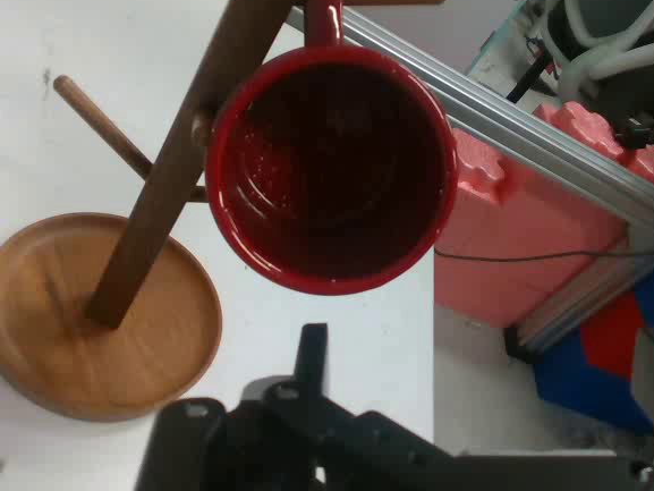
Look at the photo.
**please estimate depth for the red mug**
It's roughly 35.2 centimeters from the lens.

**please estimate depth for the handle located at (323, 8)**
It's roughly 27.9 centimeters from the lens.

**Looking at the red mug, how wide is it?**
It's about 9.9 centimeters across.

